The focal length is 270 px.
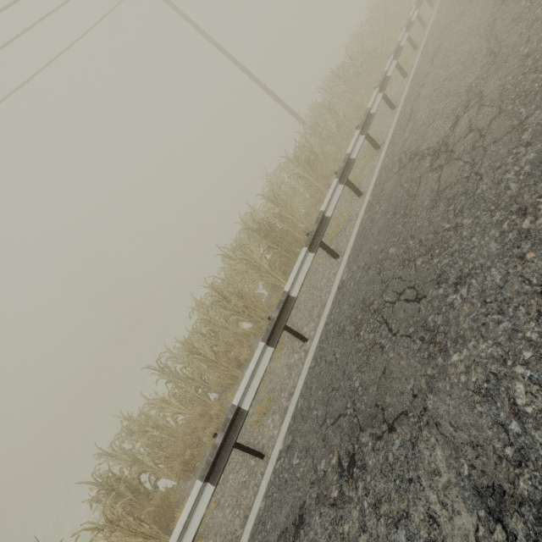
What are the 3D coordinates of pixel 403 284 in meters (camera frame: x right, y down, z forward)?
(1.83, 0.18, 3.74)

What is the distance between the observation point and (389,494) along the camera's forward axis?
2424 mm

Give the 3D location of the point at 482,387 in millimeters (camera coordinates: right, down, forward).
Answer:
(1805, 994, 2314)

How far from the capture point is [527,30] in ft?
15.7

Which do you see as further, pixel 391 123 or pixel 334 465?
pixel 391 123

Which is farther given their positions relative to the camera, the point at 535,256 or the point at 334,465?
the point at 334,465

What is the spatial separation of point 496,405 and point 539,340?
24.6 inches

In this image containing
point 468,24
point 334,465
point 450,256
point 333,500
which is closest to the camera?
point 333,500

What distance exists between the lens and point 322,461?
3.20 m

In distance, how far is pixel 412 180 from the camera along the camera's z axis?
5.07 meters

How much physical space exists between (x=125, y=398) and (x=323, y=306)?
74.2ft

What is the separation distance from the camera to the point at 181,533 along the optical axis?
3363mm

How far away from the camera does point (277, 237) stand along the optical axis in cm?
775

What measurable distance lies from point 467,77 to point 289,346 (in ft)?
21.7

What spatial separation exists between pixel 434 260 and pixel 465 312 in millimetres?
930

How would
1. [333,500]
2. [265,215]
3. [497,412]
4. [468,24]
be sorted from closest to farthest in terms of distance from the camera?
[497,412] < [333,500] < [468,24] < [265,215]

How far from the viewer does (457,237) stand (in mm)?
3428

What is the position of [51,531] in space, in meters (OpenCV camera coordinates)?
(-12.97, 15.37, 15.99)

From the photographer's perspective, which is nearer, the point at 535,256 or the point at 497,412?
the point at 497,412

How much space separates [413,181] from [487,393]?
12.8 feet

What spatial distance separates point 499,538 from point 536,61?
19.8 feet

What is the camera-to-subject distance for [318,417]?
3643mm
